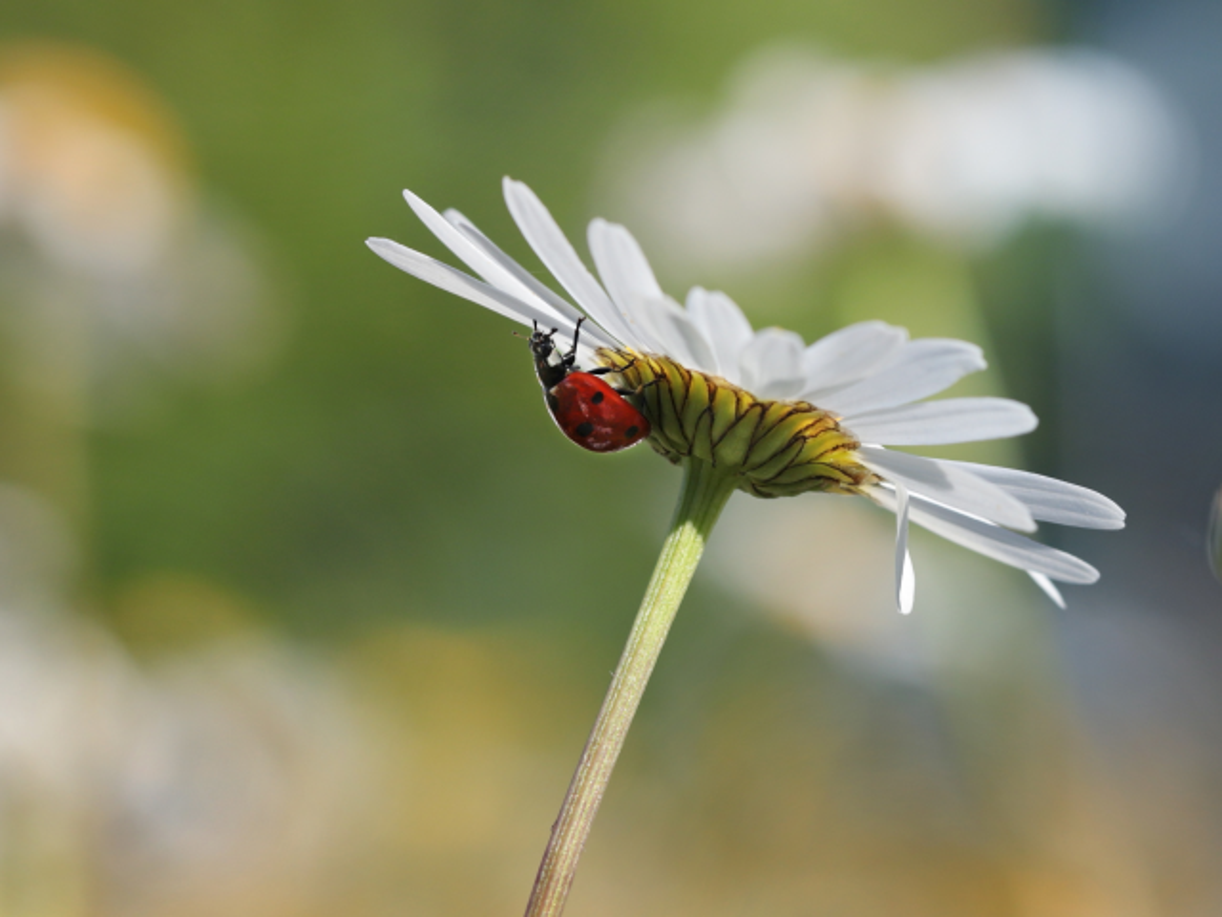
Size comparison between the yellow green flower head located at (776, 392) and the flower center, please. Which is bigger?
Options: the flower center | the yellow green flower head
the yellow green flower head
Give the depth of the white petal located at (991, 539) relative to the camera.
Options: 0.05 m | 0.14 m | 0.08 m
0.08 m
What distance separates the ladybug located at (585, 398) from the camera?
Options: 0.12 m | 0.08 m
0.08 m
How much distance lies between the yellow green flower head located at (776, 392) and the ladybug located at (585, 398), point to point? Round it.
0.01 m.
